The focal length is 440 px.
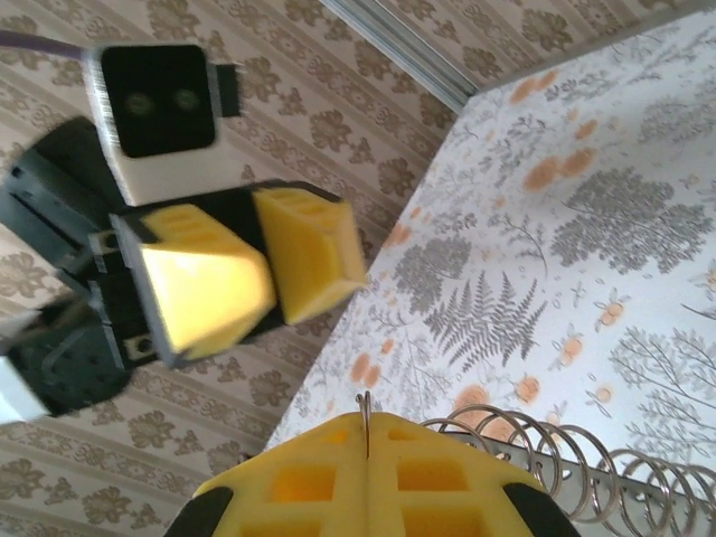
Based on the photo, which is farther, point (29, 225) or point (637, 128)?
point (637, 128)

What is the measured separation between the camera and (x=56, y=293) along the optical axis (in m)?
0.63

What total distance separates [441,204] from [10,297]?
619mm

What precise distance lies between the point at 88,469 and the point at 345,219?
2.488ft

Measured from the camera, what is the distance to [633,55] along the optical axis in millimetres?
404

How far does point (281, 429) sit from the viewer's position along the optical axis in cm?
66.6

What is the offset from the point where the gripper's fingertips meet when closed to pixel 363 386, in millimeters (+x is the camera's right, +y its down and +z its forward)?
(1, 105, 427)

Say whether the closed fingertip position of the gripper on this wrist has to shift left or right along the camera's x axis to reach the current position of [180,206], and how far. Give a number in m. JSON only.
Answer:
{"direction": "left", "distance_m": 0.069}

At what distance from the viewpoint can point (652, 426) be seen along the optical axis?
232 mm

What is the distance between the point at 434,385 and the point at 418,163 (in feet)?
1.53

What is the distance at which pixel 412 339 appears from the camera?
482 mm

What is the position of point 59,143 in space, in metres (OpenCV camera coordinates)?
(-0.156, -0.064, 0.224)

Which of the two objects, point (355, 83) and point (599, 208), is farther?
point (355, 83)

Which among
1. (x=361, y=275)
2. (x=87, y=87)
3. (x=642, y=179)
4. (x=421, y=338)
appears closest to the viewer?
(x=361, y=275)

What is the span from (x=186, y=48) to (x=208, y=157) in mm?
43

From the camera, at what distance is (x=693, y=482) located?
8.08 inches

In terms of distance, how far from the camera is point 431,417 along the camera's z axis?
0.39 meters

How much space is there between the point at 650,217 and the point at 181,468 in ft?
2.48

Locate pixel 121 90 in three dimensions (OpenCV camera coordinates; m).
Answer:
(-0.091, -0.067, 0.163)

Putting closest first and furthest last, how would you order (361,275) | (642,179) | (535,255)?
(361,275) < (642,179) < (535,255)

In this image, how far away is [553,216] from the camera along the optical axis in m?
0.39

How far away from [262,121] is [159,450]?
557mm

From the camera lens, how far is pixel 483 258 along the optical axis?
444mm

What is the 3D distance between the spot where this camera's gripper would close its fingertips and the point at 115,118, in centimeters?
15.1

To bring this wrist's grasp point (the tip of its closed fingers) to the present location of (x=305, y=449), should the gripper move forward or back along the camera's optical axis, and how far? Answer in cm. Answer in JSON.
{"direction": "back", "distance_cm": 1.9}

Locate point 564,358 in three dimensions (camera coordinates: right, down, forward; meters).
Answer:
(0.141, 0.063, 0.302)

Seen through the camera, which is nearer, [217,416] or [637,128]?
[637,128]
